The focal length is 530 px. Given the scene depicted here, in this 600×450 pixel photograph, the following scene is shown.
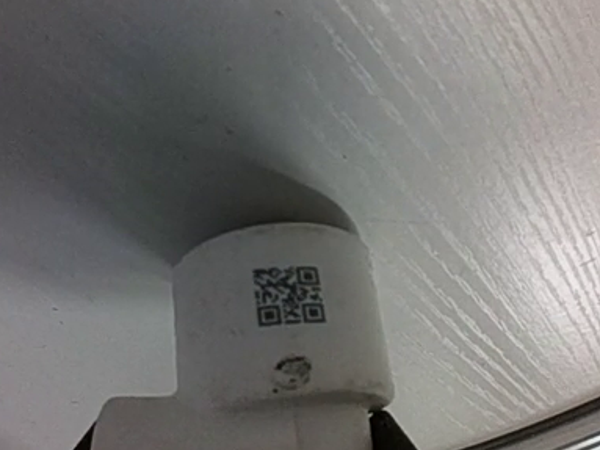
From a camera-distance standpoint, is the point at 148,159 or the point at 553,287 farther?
the point at 553,287

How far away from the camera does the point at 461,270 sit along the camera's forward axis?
4.45 inches

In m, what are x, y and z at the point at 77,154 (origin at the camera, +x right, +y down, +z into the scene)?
(-0.038, -0.012, 0.085)

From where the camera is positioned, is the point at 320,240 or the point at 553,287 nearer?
the point at 320,240

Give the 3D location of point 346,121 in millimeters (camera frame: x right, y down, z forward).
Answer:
(7, -16, 83)

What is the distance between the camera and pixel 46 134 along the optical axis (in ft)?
0.269

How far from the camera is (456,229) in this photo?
0.339ft

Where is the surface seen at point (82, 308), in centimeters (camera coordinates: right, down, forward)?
(-5.2, 2.1, 12.1)

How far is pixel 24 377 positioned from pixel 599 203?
0.549 ft

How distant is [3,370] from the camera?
14.9 centimetres

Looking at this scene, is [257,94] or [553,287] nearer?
[257,94]

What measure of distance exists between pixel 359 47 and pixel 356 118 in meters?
0.013

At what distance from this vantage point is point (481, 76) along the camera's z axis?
0.077m

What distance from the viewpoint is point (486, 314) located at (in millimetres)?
127

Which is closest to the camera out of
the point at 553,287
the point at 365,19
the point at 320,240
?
the point at 365,19

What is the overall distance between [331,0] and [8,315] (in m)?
0.113

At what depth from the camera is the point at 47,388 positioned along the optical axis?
0.157 m

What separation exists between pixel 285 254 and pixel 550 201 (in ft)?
0.178

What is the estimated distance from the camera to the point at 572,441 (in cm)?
19.1

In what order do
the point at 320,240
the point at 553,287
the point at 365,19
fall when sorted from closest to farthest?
the point at 365,19 → the point at 320,240 → the point at 553,287

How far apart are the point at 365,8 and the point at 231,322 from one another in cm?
5.0

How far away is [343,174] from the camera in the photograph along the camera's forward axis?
9.1cm
